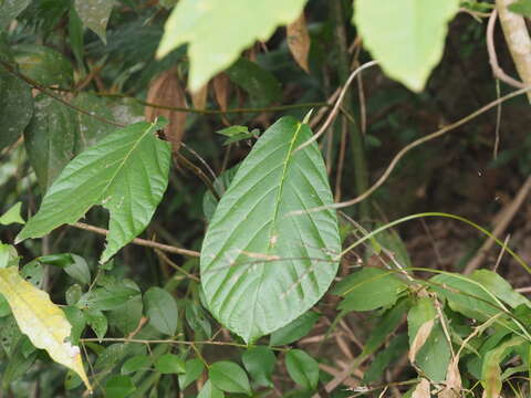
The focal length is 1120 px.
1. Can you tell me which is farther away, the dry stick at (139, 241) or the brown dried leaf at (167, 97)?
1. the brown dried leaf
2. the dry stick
1
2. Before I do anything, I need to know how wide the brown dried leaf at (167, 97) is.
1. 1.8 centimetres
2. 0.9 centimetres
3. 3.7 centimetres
3
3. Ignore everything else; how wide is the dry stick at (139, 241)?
0.4 centimetres
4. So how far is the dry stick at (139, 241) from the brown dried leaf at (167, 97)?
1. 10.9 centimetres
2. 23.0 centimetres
2
